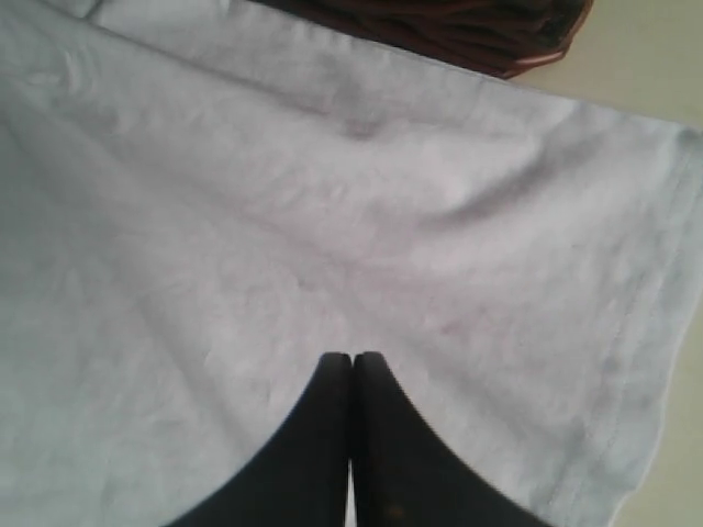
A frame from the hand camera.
Let me know the depth of pixel (80, 176). No need to be exact. Use a full sentence.
The camera is separated from pixel (80, 176) by 248 mm.
Distance from the basket at (461, 27) to pixel (466, 324)? No need to be exact. Use a full sentence.
From pixel (466, 324) to the basket at (461, 27) it is 114 mm.
More than 100 mm between the camera and pixel (611, 332)? (yes/no)
Yes.
Range to the basket at (461, 27)? No need to be exact. Use a full sentence.
The depth at the basket at (461, 27) is 208 mm.
Distance from camera to pixel (466, 324): does it exceed 150 mm? (yes/no)
Yes.
